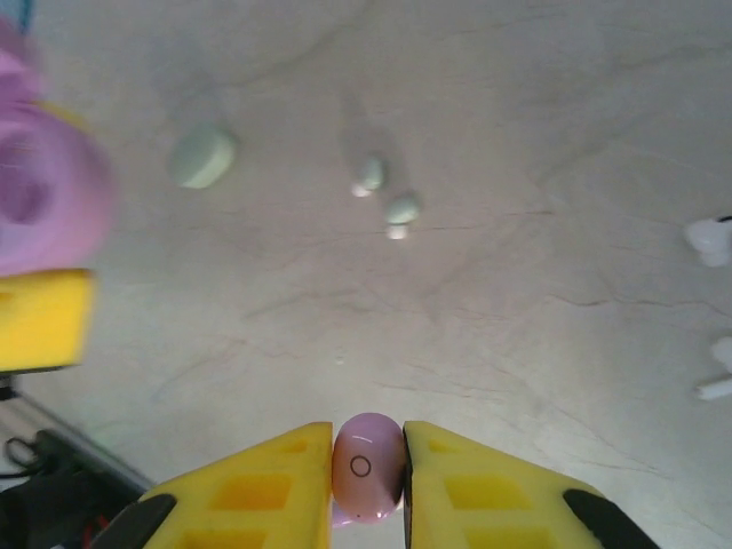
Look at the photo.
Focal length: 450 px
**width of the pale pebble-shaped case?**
59 millimetres

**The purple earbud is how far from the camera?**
84 millimetres

